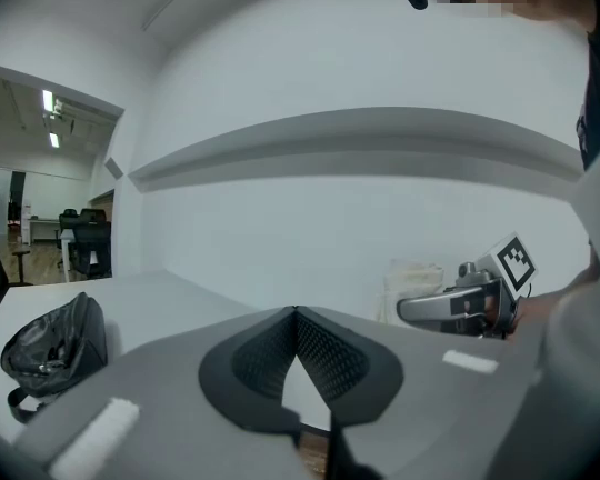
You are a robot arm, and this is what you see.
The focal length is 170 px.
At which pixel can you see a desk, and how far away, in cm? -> (156, 292), 68.2 cm
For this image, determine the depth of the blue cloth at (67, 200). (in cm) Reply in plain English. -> This photo doesn't show any blue cloth.
